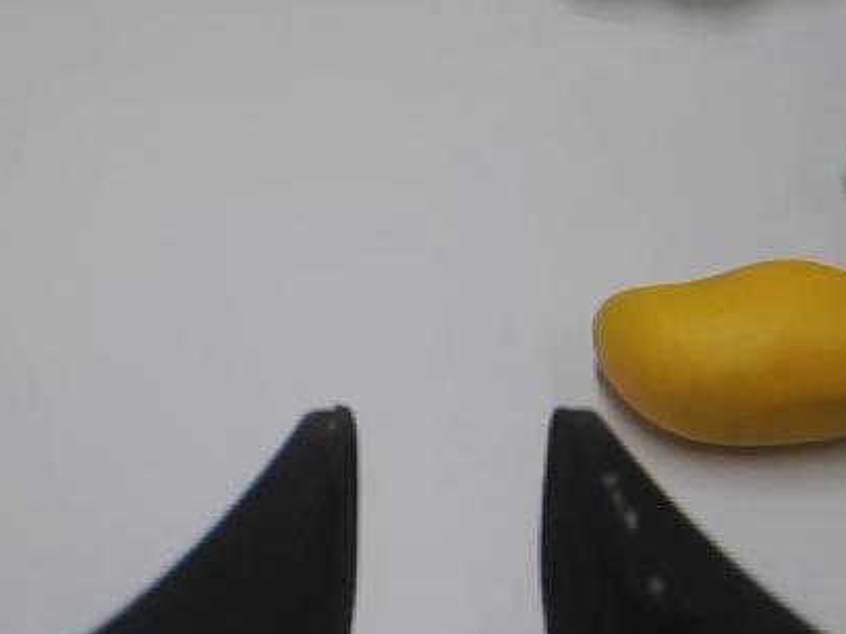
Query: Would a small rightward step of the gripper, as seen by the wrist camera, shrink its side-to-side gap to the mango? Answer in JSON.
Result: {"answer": "yes"}
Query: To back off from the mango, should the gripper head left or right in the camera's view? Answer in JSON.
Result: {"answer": "left"}
